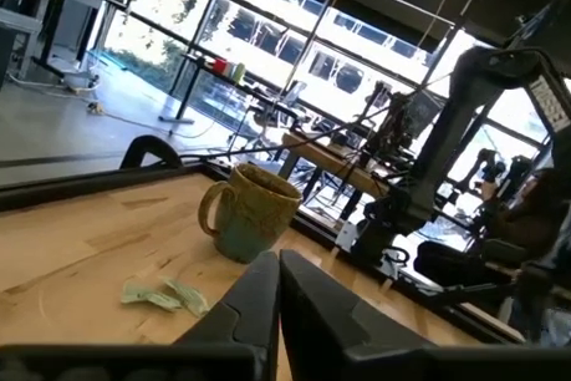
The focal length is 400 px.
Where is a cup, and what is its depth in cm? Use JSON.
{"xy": [260, 199], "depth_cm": 49.8}
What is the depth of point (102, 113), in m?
4.139
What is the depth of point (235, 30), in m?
4.410
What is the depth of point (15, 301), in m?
0.312
